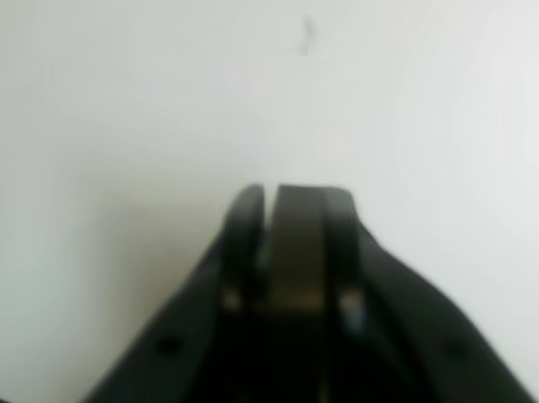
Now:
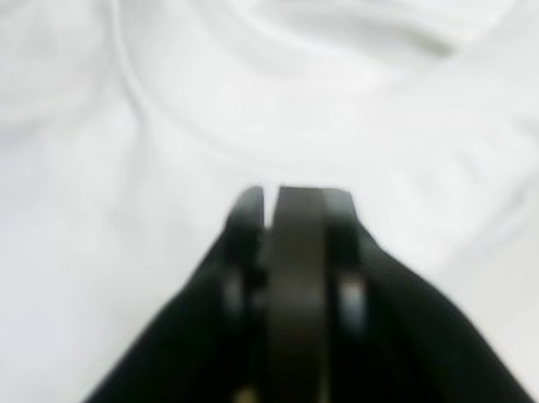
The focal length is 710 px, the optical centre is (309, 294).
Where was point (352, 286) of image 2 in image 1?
on the gripper
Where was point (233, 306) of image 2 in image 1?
on the gripper
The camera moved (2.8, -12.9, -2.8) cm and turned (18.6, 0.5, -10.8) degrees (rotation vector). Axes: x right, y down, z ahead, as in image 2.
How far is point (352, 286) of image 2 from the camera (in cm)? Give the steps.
In image 1: it moves with the camera, so can't triangulate
Estimated depth ≈ 9.4 cm
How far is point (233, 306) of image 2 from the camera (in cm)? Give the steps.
In image 1: it moves with the camera, so can't triangulate
Estimated depth ≈ 9.2 cm
